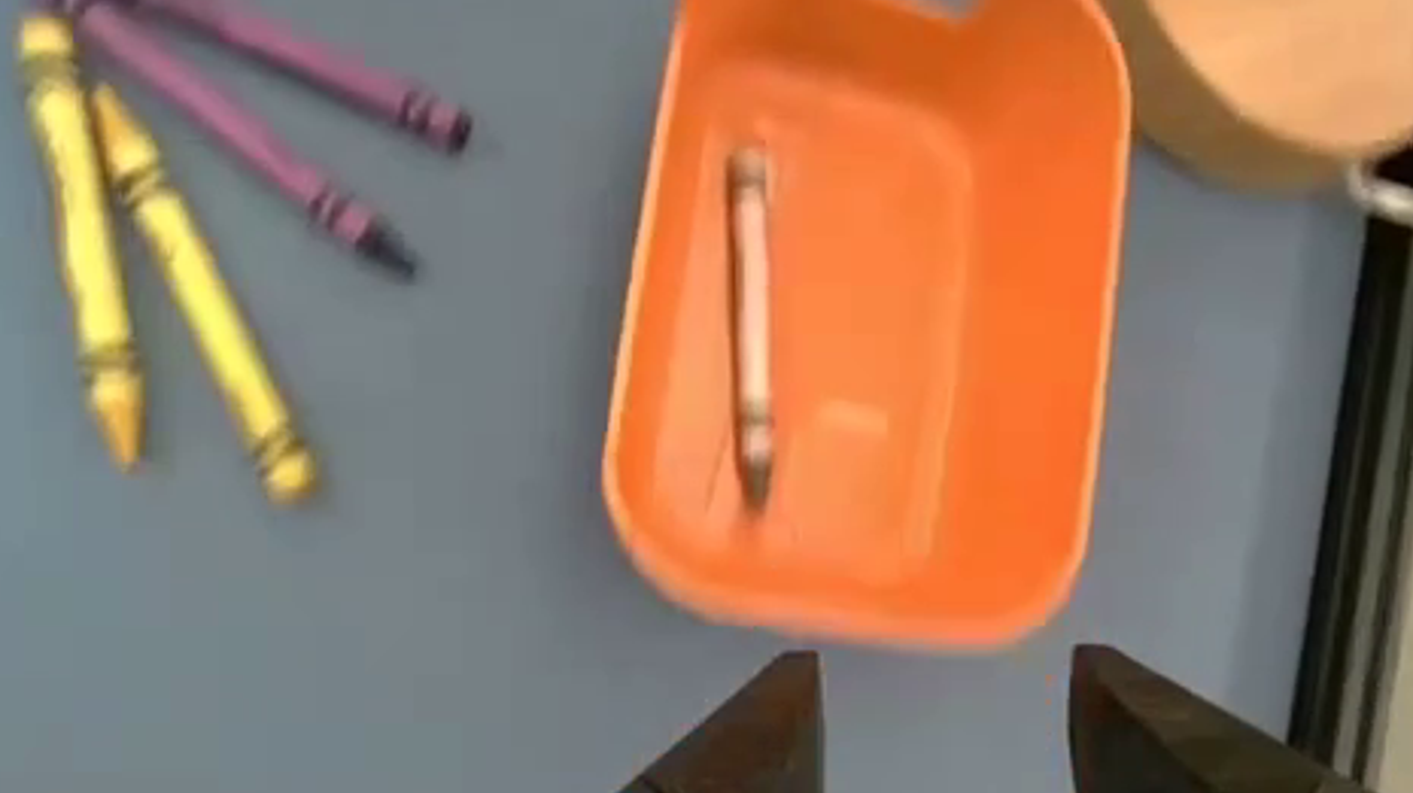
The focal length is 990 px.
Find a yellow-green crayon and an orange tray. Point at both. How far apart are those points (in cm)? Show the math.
Yellow-green crayon: at (138, 177), depth ≈ 20.6 cm
Orange tray: at (934, 120), depth ≈ 26.9 cm
Offset across the image ≈ 17.7 cm
Depth offset = 26.9 - 20.6 = 6.3 cm
Straight-line distance = √(offset across the image² + depth offset²) = √(17.7² + 6.3²) = 18.8 cm
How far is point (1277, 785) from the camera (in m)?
0.07
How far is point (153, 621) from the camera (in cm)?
20.7
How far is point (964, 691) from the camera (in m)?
0.27
